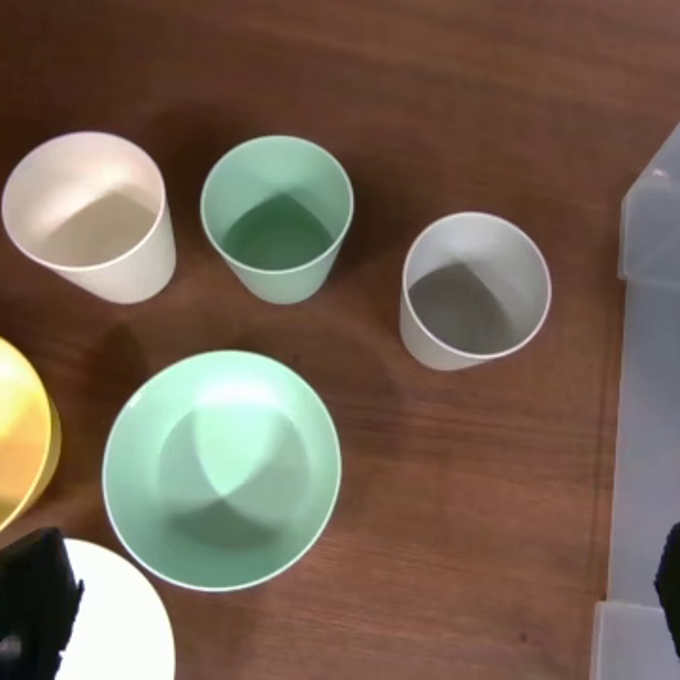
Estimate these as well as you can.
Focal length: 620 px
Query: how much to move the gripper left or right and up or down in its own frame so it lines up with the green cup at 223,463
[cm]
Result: left 8.7, down 14.9
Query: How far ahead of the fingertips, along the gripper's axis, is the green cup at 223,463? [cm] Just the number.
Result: 21.8
